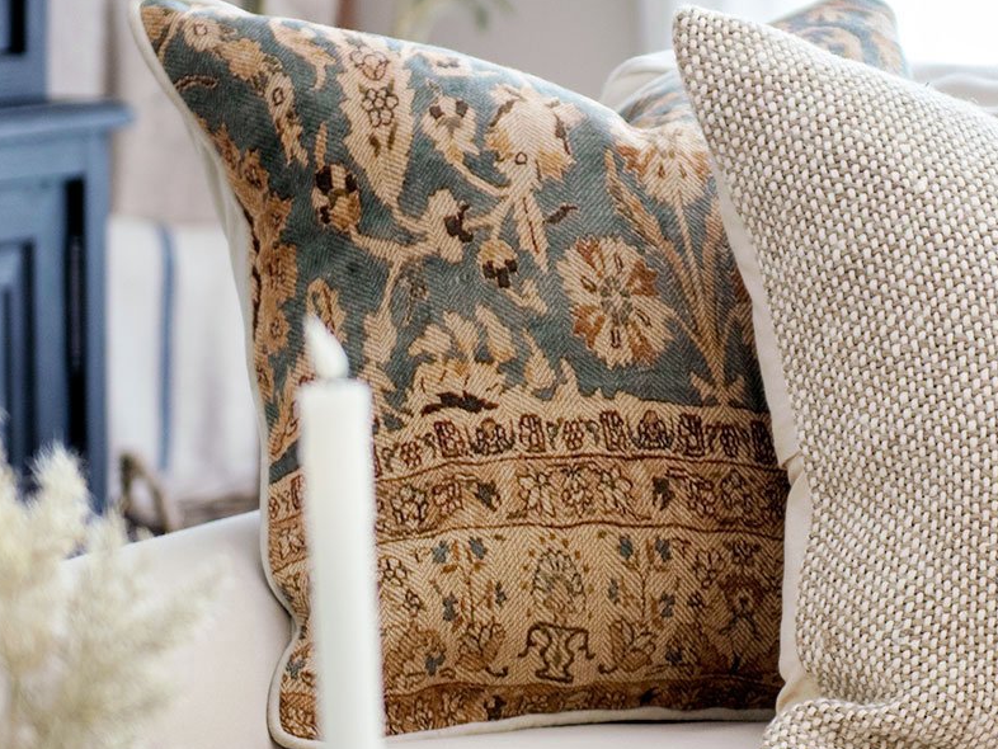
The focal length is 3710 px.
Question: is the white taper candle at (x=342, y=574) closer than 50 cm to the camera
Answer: no

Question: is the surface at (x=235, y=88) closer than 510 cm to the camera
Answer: yes

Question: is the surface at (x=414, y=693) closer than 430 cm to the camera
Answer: yes

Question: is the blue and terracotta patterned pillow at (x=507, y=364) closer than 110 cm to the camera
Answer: no

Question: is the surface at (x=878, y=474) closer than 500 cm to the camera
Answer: yes

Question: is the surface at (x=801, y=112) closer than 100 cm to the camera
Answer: no

